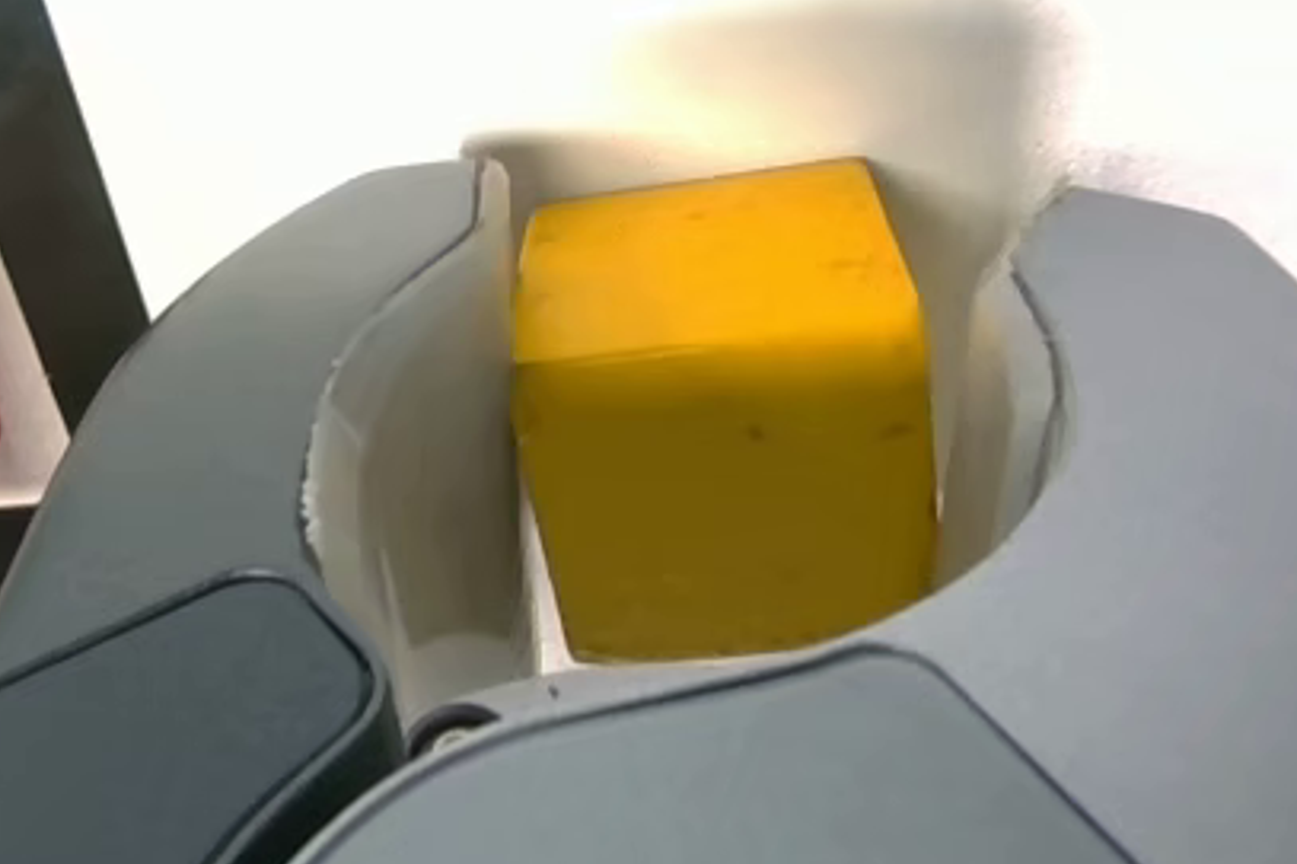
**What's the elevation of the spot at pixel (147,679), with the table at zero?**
92 millimeters

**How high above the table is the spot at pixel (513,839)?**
102 millimeters

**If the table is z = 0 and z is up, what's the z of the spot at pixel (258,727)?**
94 millimeters

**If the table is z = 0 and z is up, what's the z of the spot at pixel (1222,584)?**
87 millimeters

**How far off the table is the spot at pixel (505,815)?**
101 millimeters

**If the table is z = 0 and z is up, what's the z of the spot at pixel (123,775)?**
97 millimeters

